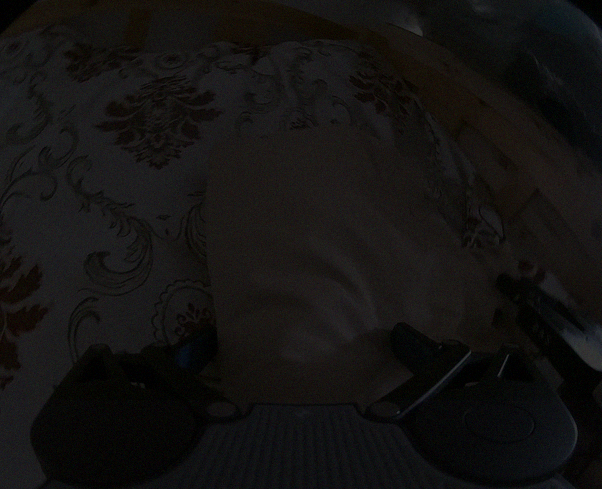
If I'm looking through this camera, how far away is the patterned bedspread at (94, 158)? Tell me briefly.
That's 22.3 cm.

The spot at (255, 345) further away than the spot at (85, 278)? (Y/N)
N

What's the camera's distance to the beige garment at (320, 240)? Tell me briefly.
It's about 15.2 cm away.

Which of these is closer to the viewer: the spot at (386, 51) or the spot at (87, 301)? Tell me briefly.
I'd say the spot at (87, 301).

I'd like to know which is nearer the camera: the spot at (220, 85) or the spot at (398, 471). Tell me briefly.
The spot at (398, 471) is nearer the lens.

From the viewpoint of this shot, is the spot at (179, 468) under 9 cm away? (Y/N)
Y

